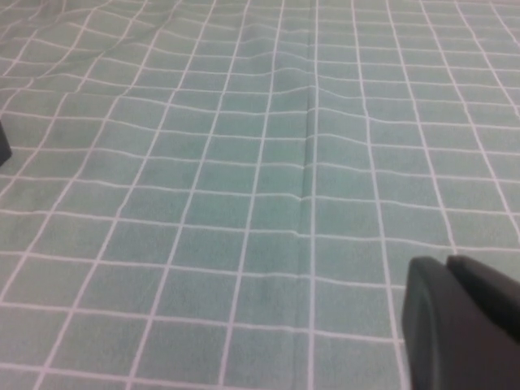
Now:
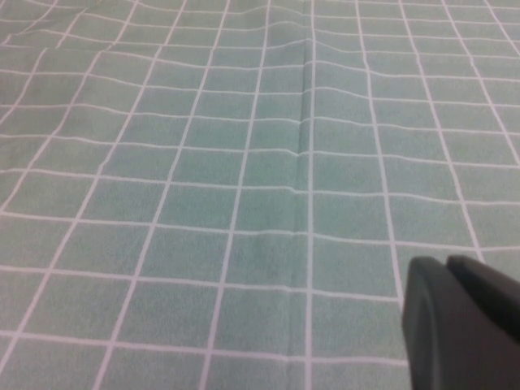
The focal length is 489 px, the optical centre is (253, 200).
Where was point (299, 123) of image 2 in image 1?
[303, 168]
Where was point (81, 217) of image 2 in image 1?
[101, 258]
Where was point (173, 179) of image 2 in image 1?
[185, 222]
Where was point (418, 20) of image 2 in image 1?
[415, 66]
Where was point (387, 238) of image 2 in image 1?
[383, 282]
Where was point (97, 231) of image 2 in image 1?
[116, 271]
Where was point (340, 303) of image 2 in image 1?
[339, 344]
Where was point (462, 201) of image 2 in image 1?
[454, 246]
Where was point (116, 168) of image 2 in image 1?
[133, 211]
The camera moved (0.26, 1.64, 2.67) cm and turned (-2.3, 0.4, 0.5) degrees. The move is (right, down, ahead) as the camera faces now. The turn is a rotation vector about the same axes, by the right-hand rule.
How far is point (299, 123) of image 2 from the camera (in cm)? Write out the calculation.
Match in image 1: (303, 168)
Lens distortion: small
With the camera's turn undone = (303, 168) rotated by (2.3, -0.4, -0.5) degrees = (299, 148)
Parallax in y = 148 - 123 = 25 px
Pixels from centre = 148 - 200 = -52 px
Depth = (focal length × move down - pixels from centre × move ahead) / parallax = (489 × 1.64 - (-52) × 2.67) / 25 = (801.96 - (-138.84)) / 25 = 940.8 / 25 = 37.6 cm
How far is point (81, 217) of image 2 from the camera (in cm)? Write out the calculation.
Match in image 1: (101, 258)
Lens distortion: small
With the camera's turn undone = (101, 258) rotated by (2.3, -0.4, -0.5) degrees = (98, 240)
Parallax in y = 240 - 217 = 23 px
Pixels from centre = 240 - 200 = 40 px
Depth = (focal length × move down - pixels from centre × move ahead) / parallax = (489 × 1.64 - 40 × 2.67) / 23 = (801.96 - 106.8) / 23 = 695.16 / 23 = 30.2 cm
